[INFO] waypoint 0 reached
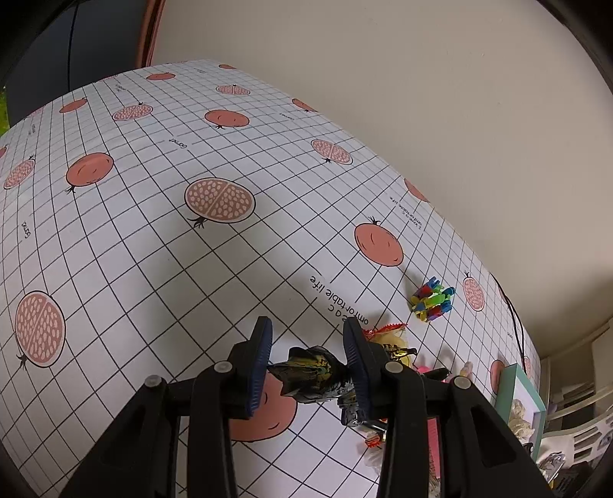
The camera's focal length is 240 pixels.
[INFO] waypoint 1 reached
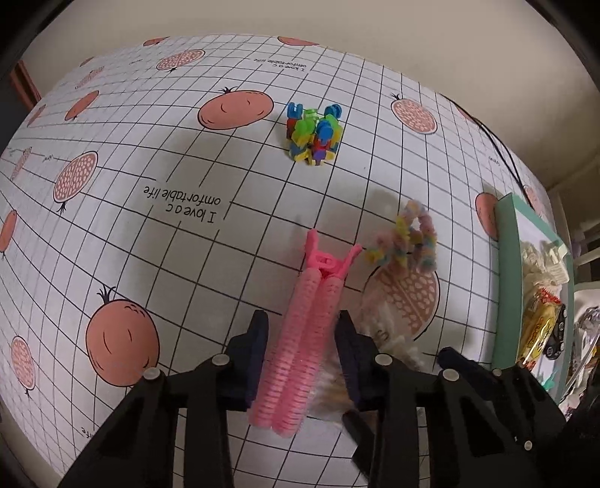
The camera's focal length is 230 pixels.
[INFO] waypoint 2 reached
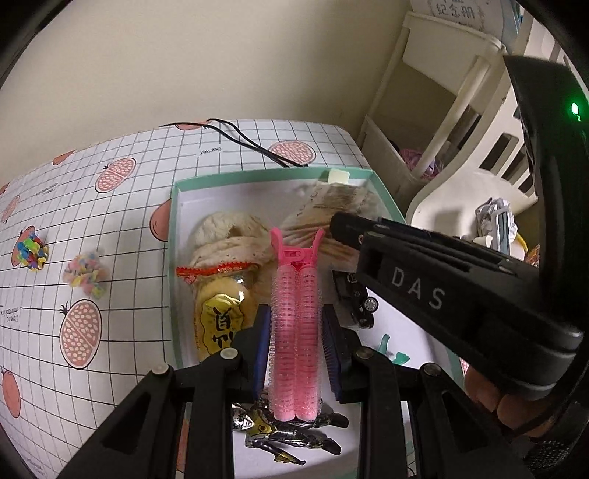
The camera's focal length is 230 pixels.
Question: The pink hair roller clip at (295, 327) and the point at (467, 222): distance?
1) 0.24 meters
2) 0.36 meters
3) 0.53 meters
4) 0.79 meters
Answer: 2) 0.36 meters

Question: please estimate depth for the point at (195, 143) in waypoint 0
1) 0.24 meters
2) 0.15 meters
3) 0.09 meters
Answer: 1) 0.24 meters

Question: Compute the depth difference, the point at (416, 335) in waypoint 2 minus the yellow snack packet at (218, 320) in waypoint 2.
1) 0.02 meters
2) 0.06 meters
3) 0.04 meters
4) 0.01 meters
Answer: 2) 0.06 meters

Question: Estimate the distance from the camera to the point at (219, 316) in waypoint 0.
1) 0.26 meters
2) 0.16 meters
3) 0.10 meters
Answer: 2) 0.16 meters

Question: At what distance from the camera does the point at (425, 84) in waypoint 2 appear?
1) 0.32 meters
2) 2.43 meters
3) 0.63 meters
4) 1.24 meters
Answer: 1) 0.32 meters

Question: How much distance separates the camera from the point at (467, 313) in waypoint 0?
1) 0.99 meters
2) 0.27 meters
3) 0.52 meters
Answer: 2) 0.27 meters

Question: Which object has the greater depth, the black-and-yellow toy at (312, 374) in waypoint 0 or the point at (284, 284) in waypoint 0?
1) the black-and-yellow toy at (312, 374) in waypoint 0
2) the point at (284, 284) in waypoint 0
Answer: 2) the point at (284, 284) in waypoint 0

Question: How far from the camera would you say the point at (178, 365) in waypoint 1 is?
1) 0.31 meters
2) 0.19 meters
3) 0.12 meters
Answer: 3) 0.12 meters

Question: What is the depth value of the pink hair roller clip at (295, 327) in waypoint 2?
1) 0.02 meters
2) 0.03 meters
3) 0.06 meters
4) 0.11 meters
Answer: 4) 0.11 meters

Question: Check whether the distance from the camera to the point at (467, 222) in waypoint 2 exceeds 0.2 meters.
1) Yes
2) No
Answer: 1) Yes

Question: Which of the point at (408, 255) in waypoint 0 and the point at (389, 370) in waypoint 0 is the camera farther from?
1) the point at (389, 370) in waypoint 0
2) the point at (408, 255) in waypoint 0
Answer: 2) the point at (408, 255) in waypoint 0

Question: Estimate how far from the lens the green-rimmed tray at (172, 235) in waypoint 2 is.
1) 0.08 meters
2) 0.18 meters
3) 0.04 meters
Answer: 2) 0.18 meters

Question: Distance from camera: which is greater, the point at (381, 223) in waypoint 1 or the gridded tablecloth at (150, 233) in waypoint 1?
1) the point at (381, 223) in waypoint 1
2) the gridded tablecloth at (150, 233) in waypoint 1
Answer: 1) the point at (381, 223) in waypoint 1

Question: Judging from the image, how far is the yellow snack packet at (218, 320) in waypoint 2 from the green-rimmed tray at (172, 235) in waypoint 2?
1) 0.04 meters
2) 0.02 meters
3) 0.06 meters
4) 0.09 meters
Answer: 4) 0.09 meters

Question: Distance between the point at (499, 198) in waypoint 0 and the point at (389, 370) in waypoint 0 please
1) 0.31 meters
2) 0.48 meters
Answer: 2) 0.48 meters

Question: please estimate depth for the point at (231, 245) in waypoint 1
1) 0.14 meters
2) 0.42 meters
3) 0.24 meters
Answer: 1) 0.14 meters

